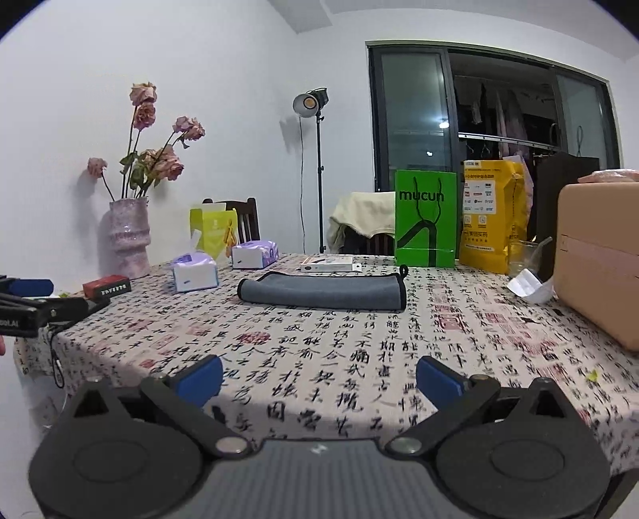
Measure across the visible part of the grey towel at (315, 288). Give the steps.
True size ≈ 28.7 cm
Endpoints: (237, 288), (405, 288)
Size in the image = 405 - 237 = 168 px
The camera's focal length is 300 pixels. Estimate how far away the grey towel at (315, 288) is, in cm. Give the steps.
Distance from the camera = focal length · true size / size in the image = 300 · 28.7 / 168 = 51.2 cm
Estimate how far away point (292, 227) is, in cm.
208.4
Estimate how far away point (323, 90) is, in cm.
173.3
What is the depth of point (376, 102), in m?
1.974
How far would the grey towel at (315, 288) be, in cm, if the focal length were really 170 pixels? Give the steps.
Distance from the camera = focal length · true size / size in the image = 170 · 28.7 / 168 = 29.0 cm
